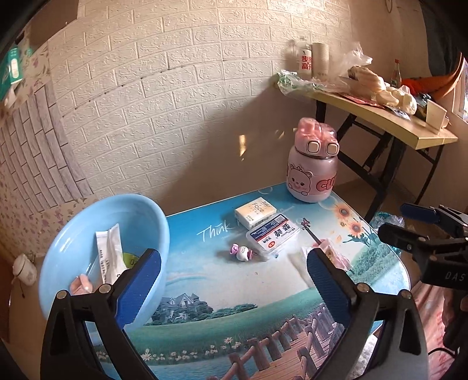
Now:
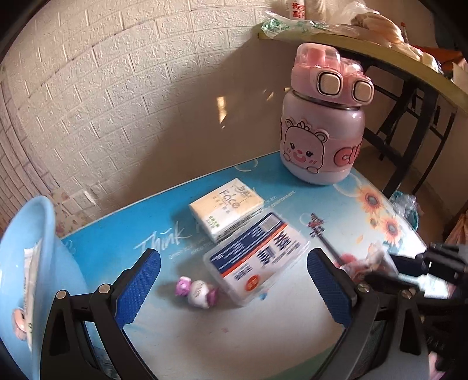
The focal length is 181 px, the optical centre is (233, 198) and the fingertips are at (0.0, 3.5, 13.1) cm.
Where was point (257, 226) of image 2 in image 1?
[273, 220]
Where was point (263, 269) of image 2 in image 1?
[276, 238]
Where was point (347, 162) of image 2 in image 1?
[325, 188]
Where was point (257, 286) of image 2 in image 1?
[274, 246]
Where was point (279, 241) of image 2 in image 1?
[284, 227]
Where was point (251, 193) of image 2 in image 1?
[269, 205]
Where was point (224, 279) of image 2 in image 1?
[258, 242]
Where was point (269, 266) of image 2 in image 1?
[280, 237]
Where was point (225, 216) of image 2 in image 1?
[256, 215]
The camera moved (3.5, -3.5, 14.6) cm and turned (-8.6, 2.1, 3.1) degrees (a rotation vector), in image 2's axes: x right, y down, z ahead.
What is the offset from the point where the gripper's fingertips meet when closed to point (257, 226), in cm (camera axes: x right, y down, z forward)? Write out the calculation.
Match in image 1: (273, 220)
Lens distortion: small
With the camera's turn undone = (273, 220) rotated by (8.6, -2.1, -3.1) degrees = (266, 191)
Parallax in y = 191 - 226 = -35 px
Pixels from centre = 191 - 198 = -7 px
Depth = (focal length · move down - pixels from centre · move ahead) / parallax = (181 · (-3.5) - (-7) · 14.6) / (-35) = (-633.5 - (-102.2)) / (-35) = -531.3 / (-35) = 15.2 cm
Right of the camera = (x - centre x) · depth / focal length = (257 - 233) · 15.2 / 181 = 2.0 cm
Down from the camera = (y - centre y) · depth / focal length = (226 - 198) · 15.2 / 181 = 2.4 cm
From the fingertips = (right, down, depth) - fingertips = (2.0, 2.4, 15.2) - (0.0, 3.5, 13.1) = (2.0, -1.1, 2.1) cm
Between the fingers? no
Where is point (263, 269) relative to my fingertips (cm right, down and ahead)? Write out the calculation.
Match in image 1: (276, 238)
Lens distortion: small
With the camera's turn undone = (276, 238) rotated by (8.6, -2.1, -3.1) degrees = (270, 208)
Parallax in y = 208 - 269 = -61 px
Pixels from centre = 208 - 198 = 10 px
Depth = (focal length · move down - pixels from centre · move ahead) / parallax = (181 · (-3.5) - 10 · 14.6) / (-61) = (-633.5 - 146) / (-61) = -779.5 / (-61) = 12.8 cm
Right of the camera ≈ 2.2 cm
Down from the camera ≈ 5.4 cm
From the fingertips = (right, down, depth) - fingertips = (2.2, 5.4, 12.8) - (0.0, 3.5, 13.1) = (2.2, 1.9, -0.3) cm
Between the fingers? maybe
